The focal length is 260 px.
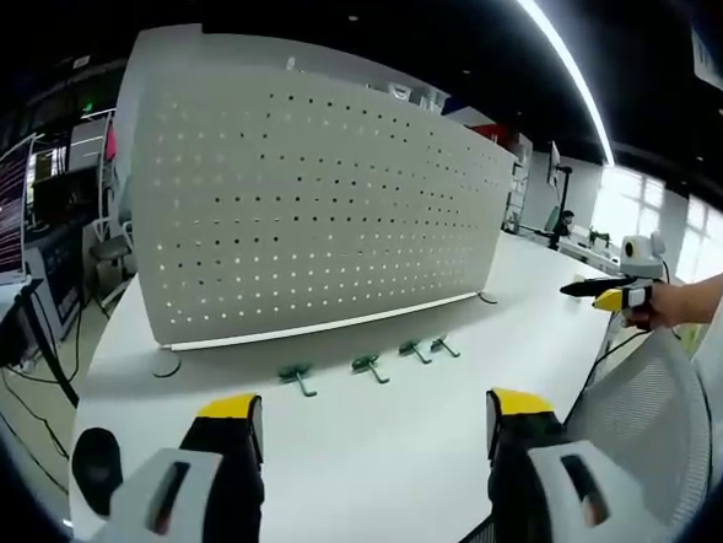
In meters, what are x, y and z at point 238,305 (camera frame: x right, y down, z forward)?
(-0.169, 0.046, 0.327)

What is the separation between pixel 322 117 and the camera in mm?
286

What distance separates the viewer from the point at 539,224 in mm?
4114

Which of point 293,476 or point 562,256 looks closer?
point 293,476

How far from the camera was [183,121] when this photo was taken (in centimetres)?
20.4

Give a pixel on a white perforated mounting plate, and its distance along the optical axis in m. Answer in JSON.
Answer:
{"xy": [307, 202], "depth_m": 0.324}

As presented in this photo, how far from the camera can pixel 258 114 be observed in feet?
0.809

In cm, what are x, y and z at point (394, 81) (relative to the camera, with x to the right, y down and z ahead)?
(39.5, -243.1, 265.9)

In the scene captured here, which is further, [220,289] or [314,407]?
[220,289]

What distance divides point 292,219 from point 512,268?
0.920m

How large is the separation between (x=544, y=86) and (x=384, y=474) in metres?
4.045

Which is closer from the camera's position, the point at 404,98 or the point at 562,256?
the point at 562,256

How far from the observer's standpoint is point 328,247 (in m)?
0.364

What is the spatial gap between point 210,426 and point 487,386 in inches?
14.10

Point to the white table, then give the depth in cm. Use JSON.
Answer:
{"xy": [381, 453], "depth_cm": 21.5}

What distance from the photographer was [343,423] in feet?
0.818

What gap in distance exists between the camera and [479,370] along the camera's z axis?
1.150 feet

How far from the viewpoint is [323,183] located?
1.064ft

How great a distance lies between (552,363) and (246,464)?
1.673 ft
